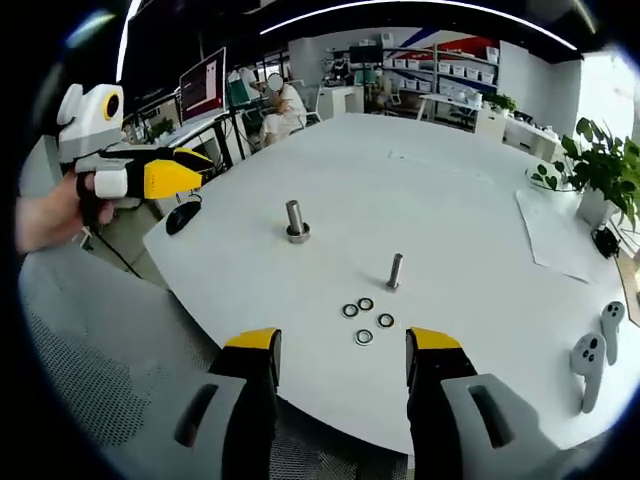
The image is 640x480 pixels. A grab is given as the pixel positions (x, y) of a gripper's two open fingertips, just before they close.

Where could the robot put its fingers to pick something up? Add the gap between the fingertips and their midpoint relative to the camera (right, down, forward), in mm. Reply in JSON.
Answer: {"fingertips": [[382, 276], [407, 268]], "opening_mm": 33, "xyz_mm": [68, 41, 240]}

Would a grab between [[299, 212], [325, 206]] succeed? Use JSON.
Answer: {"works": false, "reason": "finger_hits_object"}

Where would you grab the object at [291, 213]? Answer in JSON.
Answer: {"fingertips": [[282, 223], [308, 216]]}

